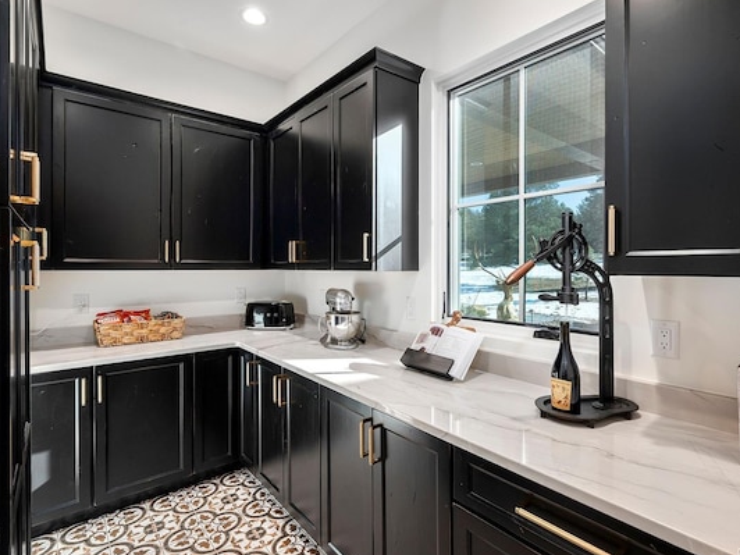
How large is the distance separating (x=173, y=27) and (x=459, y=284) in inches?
103

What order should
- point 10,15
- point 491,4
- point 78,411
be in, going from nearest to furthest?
1. point 10,15
2. point 491,4
3. point 78,411

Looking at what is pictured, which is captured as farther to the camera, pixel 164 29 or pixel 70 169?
pixel 164 29

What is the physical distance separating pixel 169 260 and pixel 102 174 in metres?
0.63

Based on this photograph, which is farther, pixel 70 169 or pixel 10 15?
pixel 70 169

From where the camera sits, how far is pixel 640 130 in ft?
3.37

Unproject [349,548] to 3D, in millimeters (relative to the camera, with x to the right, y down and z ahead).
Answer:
(-80, 1122, 1647)

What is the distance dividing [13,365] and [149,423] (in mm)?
1572

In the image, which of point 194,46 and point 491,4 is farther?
point 194,46

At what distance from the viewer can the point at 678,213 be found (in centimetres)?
98

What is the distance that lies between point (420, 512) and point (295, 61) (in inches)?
125

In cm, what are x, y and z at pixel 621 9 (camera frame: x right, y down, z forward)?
(71, -75, 106)

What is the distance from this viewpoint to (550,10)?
155cm

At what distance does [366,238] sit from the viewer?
2.07 meters

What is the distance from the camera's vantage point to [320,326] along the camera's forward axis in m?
2.90

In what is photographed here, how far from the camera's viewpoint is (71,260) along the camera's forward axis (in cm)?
236

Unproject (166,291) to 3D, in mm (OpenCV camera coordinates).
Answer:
(-1519, 102, 2986)

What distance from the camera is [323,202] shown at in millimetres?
2397

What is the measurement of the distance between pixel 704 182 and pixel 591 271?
0.41 m

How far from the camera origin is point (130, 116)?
2494 mm

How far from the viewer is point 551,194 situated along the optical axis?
165cm

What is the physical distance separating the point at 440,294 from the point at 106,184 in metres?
2.12

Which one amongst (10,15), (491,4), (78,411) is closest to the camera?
(10,15)
